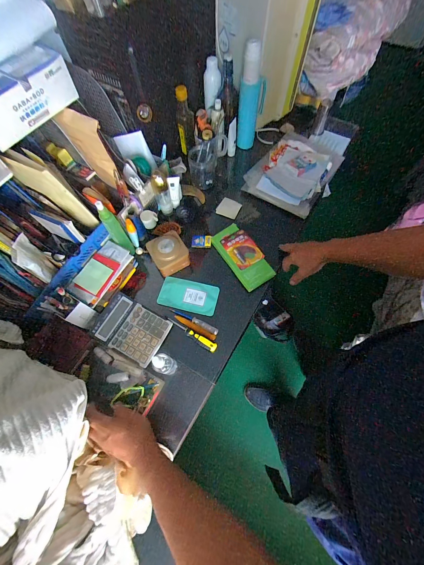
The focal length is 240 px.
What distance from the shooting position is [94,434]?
0.442 metres

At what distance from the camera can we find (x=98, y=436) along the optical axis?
43.0 cm

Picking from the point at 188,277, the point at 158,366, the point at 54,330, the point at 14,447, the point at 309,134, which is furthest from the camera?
the point at 309,134

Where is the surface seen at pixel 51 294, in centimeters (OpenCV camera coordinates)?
(-39.0, 2.9, 58.5)

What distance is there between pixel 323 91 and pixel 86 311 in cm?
114.1

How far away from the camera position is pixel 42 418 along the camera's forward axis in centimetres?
34.9

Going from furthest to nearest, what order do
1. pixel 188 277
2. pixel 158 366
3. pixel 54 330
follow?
pixel 188 277
pixel 54 330
pixel 158 366

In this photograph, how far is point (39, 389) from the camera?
40.3cm

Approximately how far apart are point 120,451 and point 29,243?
1.548 ft

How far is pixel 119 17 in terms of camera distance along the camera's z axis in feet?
1.706

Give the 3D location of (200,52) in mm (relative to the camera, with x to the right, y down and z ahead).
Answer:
(-34, -677, 708)

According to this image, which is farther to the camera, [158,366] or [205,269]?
[205,269]

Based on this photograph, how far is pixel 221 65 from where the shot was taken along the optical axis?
74.2 centimetres

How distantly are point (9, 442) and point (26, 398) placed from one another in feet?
0.253

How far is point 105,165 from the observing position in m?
0.630

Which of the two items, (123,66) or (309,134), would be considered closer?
(123,66)

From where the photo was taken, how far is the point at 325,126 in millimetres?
961

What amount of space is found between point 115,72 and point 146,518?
0.965m

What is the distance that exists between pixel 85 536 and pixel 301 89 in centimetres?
141.6

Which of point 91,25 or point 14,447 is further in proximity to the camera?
point 91,25

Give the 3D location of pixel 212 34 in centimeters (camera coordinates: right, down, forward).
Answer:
(0.2, -73.1, 71.0)

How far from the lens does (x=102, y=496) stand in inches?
16.03

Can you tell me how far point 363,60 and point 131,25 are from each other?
0.887 metres
